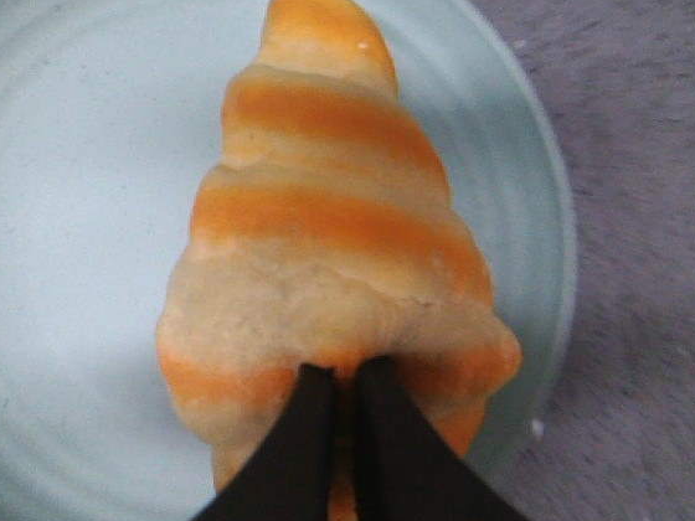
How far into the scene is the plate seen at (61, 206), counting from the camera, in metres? Approx. 0.183 metres
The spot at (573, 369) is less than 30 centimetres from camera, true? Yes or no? Yes
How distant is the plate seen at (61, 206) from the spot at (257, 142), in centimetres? Approx. 8.9 centimetres
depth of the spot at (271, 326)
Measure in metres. Approx. 0.109 metres
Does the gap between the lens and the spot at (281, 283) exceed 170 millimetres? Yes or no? No
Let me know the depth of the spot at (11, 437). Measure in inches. Approx. 6.8 inches
